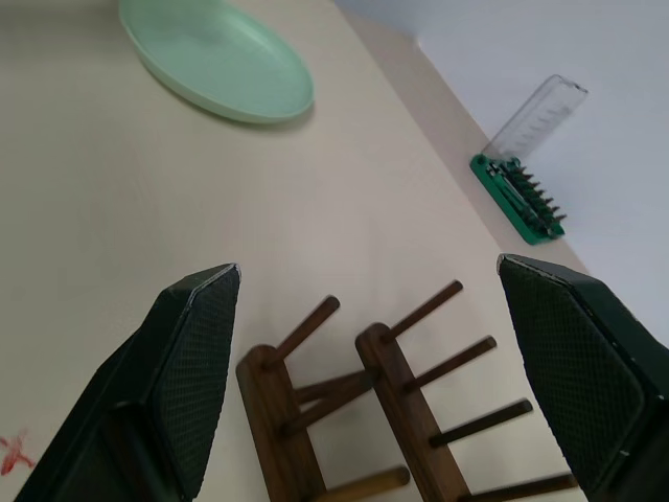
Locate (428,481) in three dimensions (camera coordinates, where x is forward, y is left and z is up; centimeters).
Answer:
(25.3, -6.2, -14.1)

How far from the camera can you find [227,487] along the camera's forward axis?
20.9 centimetres

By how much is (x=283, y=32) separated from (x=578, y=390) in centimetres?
56.5

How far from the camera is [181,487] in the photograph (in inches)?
2.67

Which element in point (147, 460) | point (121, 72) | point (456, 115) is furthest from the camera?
point (456, 115)

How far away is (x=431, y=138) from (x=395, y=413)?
42.8cm

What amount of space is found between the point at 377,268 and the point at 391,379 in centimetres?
10.6

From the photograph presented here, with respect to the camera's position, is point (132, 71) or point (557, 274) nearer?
point (557, 274)

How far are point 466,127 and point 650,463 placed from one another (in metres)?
0.705

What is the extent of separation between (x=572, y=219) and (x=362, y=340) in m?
0.495

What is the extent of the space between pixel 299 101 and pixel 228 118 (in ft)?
0.325

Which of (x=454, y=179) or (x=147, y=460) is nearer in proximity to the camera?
(x=147, y=460)

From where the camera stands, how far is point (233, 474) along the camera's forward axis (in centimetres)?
21.4

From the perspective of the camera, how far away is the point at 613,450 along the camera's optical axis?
0.064m

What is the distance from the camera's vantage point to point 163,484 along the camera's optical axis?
0.065 metres

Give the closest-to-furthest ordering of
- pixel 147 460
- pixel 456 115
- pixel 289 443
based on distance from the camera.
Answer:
pixel 147 460
pixel 289 443
pixel 456 115

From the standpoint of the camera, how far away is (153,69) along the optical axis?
0.345 meters

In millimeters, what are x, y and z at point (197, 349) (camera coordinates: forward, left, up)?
(74, 23, -18)

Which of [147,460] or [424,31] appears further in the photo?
[424,31]

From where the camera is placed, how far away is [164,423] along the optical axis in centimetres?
6.2

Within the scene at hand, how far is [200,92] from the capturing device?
0.347m

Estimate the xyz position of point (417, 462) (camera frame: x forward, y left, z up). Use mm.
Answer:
(258, -56, -132)

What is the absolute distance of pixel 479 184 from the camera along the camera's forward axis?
23.18 inches
